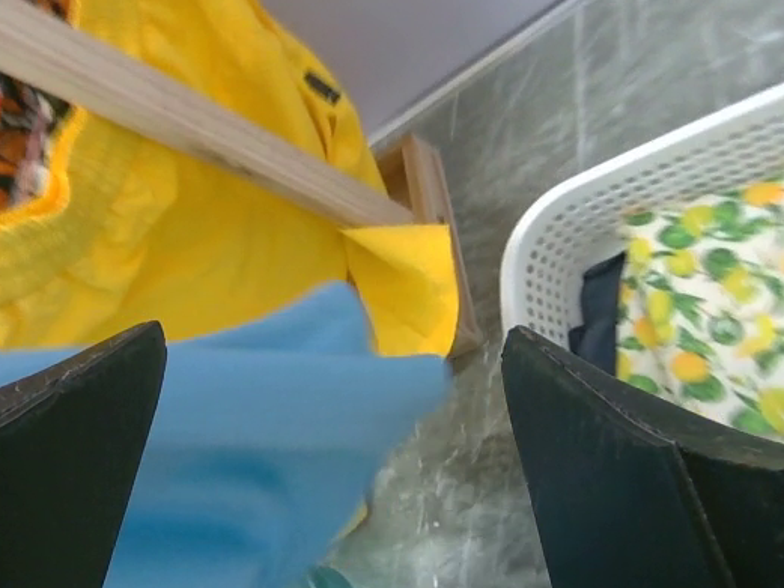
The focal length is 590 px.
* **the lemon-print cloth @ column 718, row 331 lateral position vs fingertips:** 24.5 centimeters to the right
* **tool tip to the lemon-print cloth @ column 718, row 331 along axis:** 13.2 centimeters
